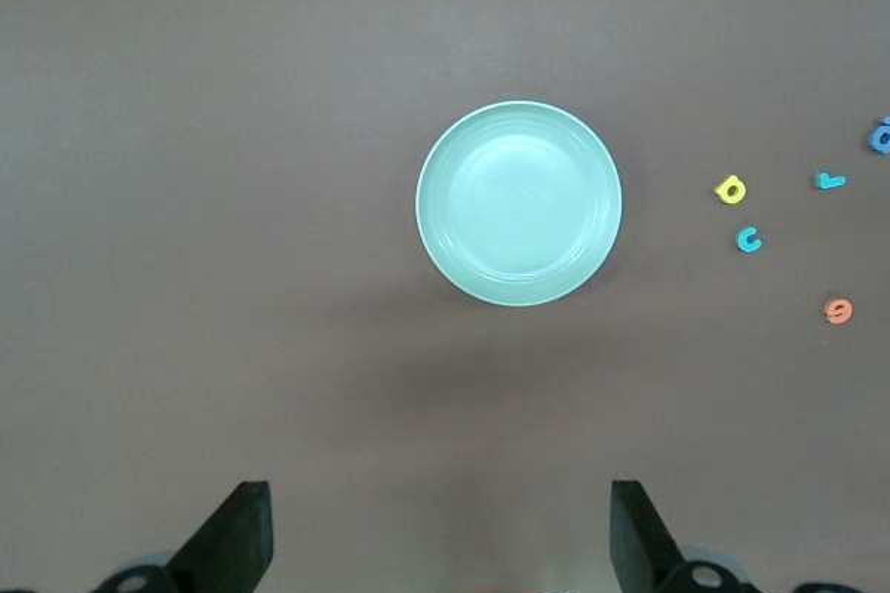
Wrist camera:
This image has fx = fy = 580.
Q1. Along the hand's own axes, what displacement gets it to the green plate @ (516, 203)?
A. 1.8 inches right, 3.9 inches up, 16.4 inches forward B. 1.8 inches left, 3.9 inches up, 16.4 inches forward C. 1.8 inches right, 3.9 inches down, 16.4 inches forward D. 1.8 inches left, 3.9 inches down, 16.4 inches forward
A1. A

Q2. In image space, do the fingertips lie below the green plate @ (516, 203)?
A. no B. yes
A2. B

